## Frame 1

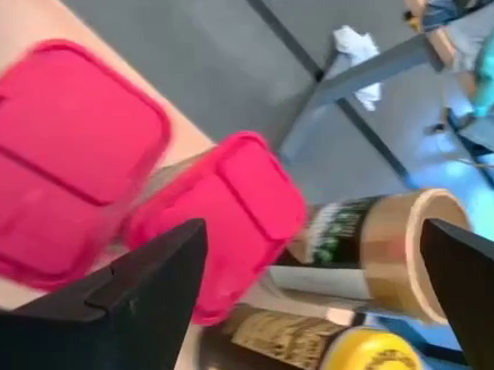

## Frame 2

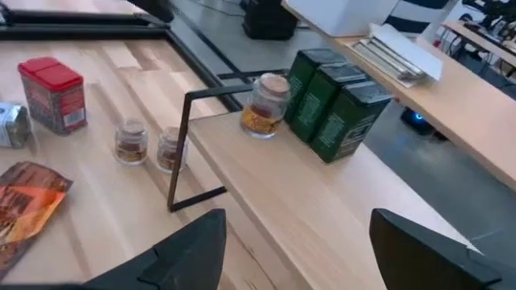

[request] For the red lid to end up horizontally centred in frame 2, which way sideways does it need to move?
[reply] Right
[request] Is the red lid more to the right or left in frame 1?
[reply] Left
